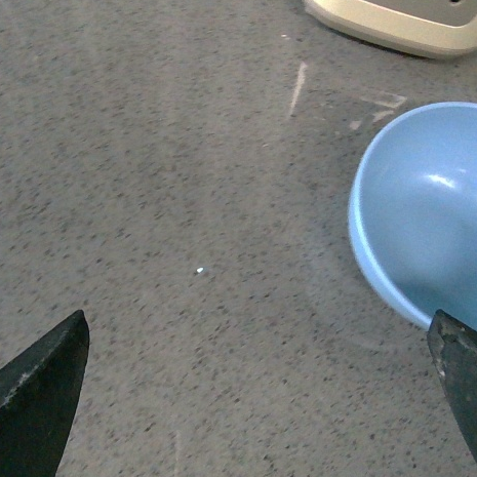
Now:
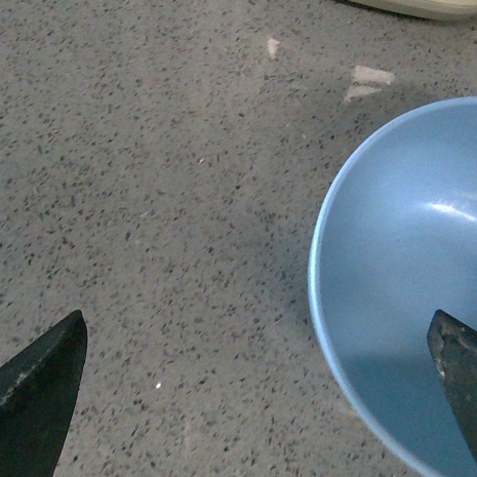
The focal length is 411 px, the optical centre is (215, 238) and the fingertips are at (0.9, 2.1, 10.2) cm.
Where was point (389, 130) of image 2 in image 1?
[399, 121]
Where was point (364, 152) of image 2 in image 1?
[383, 137]
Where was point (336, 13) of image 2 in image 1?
[360, 51]
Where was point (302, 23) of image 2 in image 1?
[335, 55]
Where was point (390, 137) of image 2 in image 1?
[400, 127]
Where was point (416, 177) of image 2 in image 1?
[417, 157]
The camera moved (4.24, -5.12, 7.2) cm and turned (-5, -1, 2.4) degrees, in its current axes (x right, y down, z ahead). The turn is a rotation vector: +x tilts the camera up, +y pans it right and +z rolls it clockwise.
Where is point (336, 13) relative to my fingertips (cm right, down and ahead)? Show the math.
In image 1: (360, 51)
Lens distortion: small
With the camera's turn undone = (360, 51) rotated by (5, 1, -2.4) degrees = (366, -2)
Disparity in x = 366 - 336 = 30 px
Pixels from centre = 366 - 215 = 151 px
Depth = (focal length * move right - pixels from centre * move ahead) / disparity = (411 * 4.24 - 151 * 7.2) / 30 = (1742.64 - 1087.2) / 30 = 655.44 / 30 = 21.8 cm
Right of the camera: about 6.5 cm
Down from the camera: about -12.1 cm
From the fingertips = (right, down, depth) - fingertips = (6.5, -12.1, 21.8) - (0.9, 2.1, 10.2) = (5.6, -14.2, 11.6) cm
Would the fingertips close on that exact spot? no
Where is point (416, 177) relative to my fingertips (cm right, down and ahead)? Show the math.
In image 1: (417, 157)
Lens distortion: small
With the camera's turn undone = (417, 157) rotated by (5, 1, -2.4) degrees = (426, 109)
Disparity in y = 109 - 177 = -68 px
Pixels from centre = 109 - 238 = -129 px
Depth = (focal length * move down - pixels from centre * move ahead) / disparity = (411 * (-5.12) - (-129) * 7.2) / (-68) = (-2104.32 - (-928.8)) / (-68) = -1175.52 / (-68) = 17.3 cm
Right of the camera = (x - centre x) * depth / focal length = (416 - 215) * 17.3 / 411 = 8.5 cm
Down from the camera = (y - centre y) * depth / focal length = (177 - 238) * 17.3 / 411 = -2.6 cm
From the fingertips = (right, down, depth) - fingertips = (8.5, -2.6, 17.3) - (0.9, 2.1, 10.2) = (7.6, -4.7, 7.1) cm
Would the fingertips close on that exact spot? no
